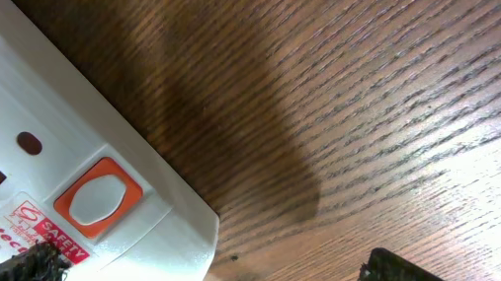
the orange-red switch located at (105, 193) fingertip range: 1.5 in.
